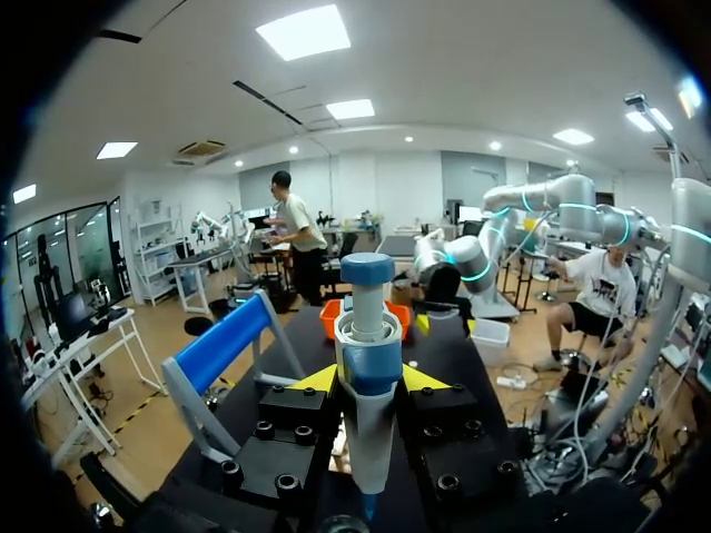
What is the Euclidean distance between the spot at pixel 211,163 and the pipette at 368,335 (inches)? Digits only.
207.0
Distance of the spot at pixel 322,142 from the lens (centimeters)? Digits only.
425.2
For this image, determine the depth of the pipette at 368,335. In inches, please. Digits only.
3.3
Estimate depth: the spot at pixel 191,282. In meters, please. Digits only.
3.523
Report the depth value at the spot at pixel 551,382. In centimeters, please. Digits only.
116.1
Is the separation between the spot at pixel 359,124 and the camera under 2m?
no
